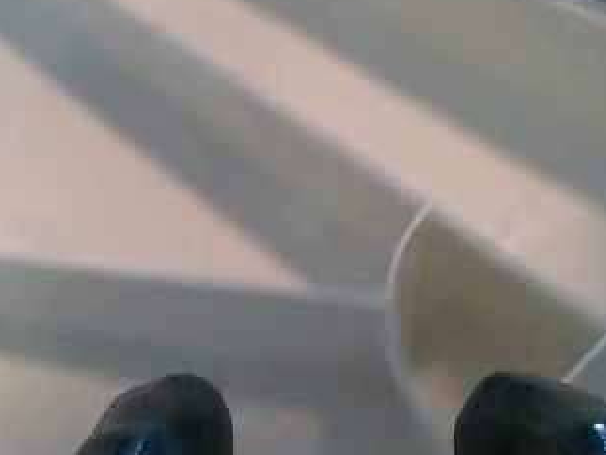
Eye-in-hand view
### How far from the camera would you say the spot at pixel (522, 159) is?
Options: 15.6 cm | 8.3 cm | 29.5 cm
15.6 cm

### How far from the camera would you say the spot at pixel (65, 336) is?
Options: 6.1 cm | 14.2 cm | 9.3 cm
14.2 cm

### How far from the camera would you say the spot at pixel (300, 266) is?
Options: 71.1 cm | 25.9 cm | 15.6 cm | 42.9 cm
15.6 cm

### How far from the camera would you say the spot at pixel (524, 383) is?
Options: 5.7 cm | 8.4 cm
8.4 cm

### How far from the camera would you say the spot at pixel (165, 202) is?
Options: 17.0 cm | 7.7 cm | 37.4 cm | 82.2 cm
17.0 cm

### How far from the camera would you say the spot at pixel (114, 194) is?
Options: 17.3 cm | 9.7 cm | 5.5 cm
17.3 cm

